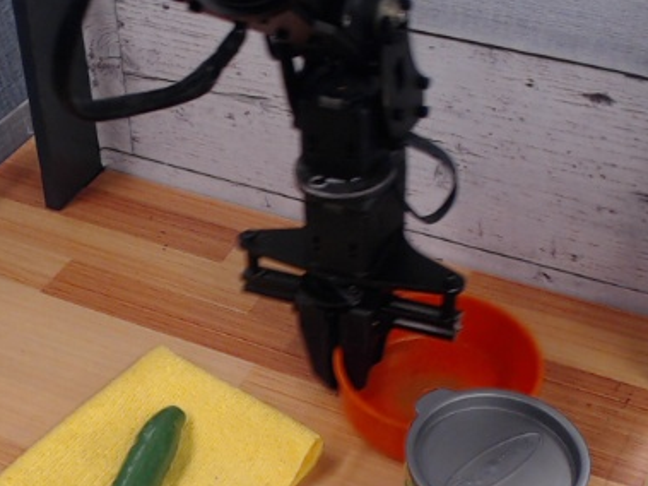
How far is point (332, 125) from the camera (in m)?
0.392
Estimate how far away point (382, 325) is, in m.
0.451
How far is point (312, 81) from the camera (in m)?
0.398
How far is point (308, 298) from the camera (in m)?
0.454
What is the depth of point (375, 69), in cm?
40.1
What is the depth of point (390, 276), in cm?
43.5
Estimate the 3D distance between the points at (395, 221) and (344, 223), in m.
0.041
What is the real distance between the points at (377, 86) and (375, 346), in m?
0.115
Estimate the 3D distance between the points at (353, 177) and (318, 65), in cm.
4.9
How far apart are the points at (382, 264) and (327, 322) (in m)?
0.042
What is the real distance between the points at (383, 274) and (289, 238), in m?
0.049
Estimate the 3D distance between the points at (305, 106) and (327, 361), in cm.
13.1
